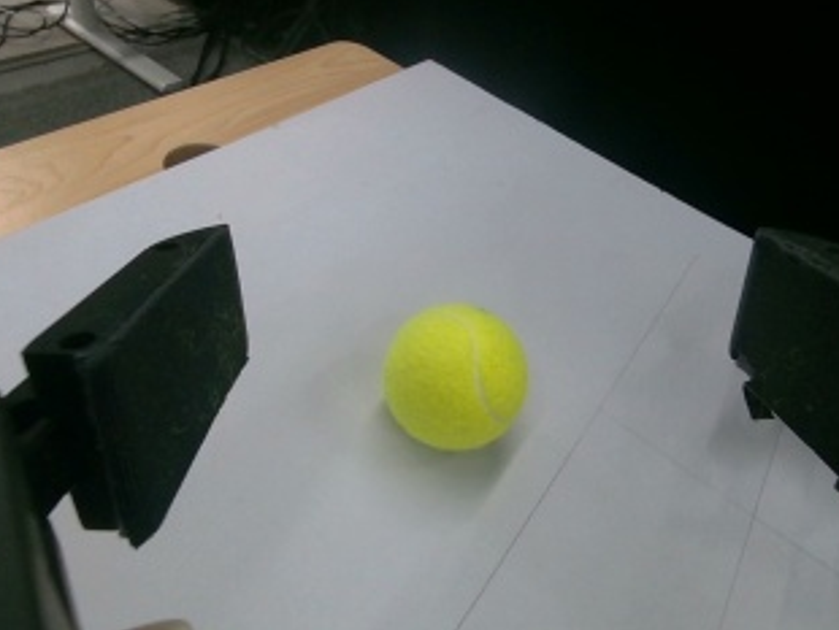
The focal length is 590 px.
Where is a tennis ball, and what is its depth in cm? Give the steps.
Position in the image: (453, 363)
Endpoints: (456, 304), (456, 450)
Size in the image = 450 - 304 = 146 px
Real size ≈ 6.3 cm
Distance from the camera = focal length · real size / size in the image = 590 · 6.3 / 146 = 25.5 cm
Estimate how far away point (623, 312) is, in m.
0.382
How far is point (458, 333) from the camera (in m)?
0.247
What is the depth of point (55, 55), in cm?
158.3
